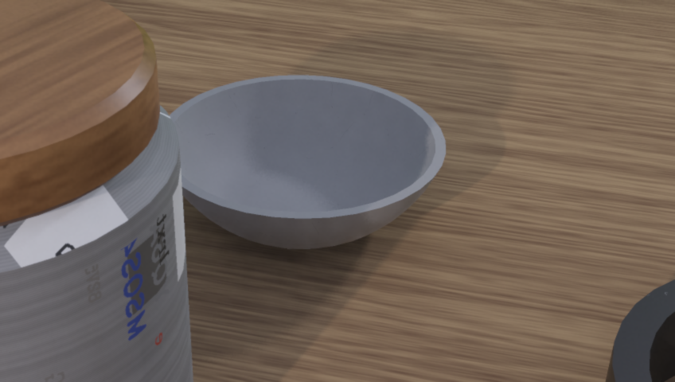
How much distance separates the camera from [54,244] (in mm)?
169

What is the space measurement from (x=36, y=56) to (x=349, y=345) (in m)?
0.118

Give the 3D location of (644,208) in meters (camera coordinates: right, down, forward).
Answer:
(0.094, 0.006, 0.326)

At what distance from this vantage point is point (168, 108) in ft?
1.221

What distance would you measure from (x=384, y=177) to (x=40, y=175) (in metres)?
0.170

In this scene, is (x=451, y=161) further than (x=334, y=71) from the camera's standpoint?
No

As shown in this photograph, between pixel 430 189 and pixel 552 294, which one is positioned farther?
pixel 430 189

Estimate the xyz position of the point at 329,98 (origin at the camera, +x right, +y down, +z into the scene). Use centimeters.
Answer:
(-0.2, -3.0, 33.9)

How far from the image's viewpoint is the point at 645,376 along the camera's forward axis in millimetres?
225

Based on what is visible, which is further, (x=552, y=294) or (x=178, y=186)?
(x=552, y=294)

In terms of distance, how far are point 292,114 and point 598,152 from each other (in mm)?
104

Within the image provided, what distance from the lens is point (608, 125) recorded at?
14.61 inches

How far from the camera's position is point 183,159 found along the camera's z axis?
310mm

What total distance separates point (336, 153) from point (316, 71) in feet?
0.240

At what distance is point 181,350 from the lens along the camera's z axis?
8.33 inches

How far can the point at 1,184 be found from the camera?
16.1 centimetres

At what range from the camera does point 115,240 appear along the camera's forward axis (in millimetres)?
177
